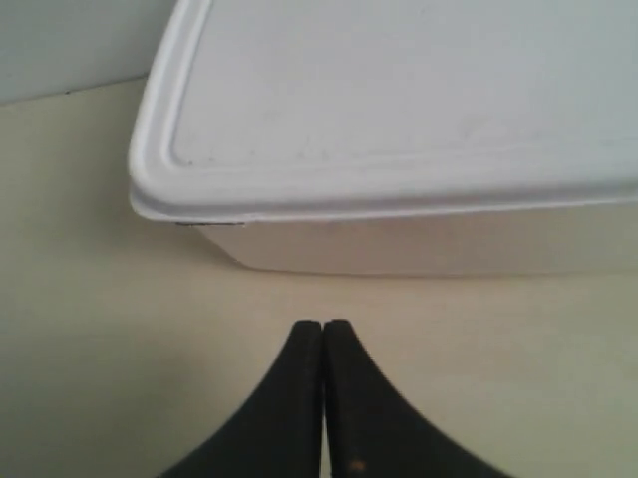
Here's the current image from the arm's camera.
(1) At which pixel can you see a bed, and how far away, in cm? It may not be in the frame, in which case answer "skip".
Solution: skip
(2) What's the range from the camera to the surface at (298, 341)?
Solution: 10.3 cm.
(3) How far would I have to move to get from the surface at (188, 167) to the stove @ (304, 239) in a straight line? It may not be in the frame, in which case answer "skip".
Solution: skip
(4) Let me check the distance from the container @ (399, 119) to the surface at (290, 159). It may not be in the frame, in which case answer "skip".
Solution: 3.2 cm.
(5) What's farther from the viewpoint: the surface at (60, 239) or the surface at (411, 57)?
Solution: The surface at (60, 239).
